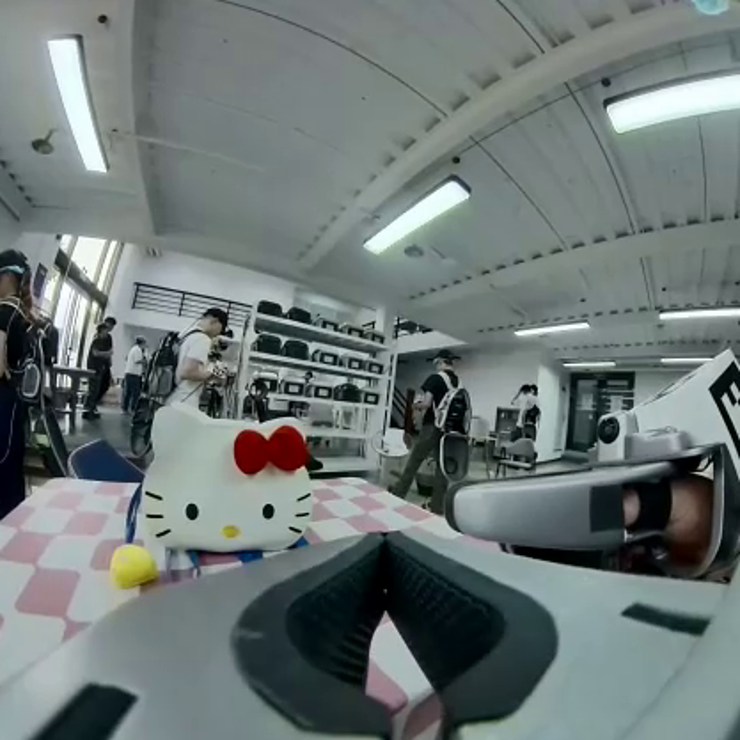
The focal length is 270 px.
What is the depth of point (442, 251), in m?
2.947
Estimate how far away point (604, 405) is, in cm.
548.7
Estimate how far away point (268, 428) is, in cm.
36.3
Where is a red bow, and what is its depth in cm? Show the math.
Position in the image: (283, 449)
Edges: (234, 453), (305, 447)
Size in pixels = √((305 - 234)² + (453 - 447)²) = 71 px
True size ≈ 9.7 cm
Depth = focal length · true size / size in pixels = 270 · 9.7 / 71 = 36.9 cm
